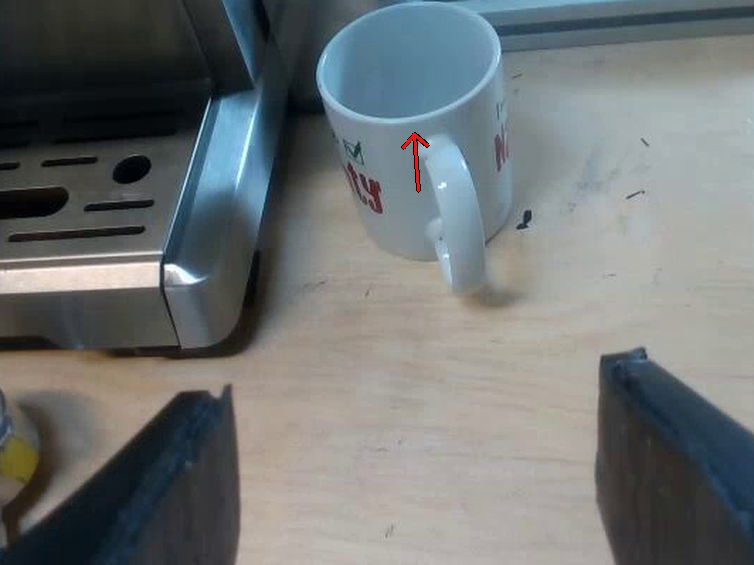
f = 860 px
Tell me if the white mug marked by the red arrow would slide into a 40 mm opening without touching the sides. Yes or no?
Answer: No.
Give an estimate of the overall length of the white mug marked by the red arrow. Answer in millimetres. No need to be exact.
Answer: Around 120 mm.
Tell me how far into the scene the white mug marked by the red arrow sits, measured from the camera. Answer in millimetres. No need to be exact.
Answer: Around 357 mm.
